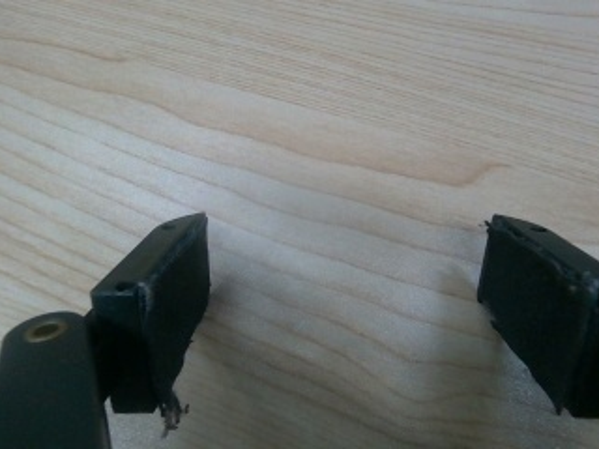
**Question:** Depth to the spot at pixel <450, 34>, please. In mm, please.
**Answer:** 152

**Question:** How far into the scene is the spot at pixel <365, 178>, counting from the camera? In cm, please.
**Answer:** 12.2

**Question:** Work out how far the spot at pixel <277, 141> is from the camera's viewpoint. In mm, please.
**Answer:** 129

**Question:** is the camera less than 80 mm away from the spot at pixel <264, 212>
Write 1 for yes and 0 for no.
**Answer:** 0

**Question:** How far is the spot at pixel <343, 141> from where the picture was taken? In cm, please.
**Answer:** 12.9

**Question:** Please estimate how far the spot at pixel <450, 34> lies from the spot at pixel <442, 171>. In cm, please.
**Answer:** 6.4

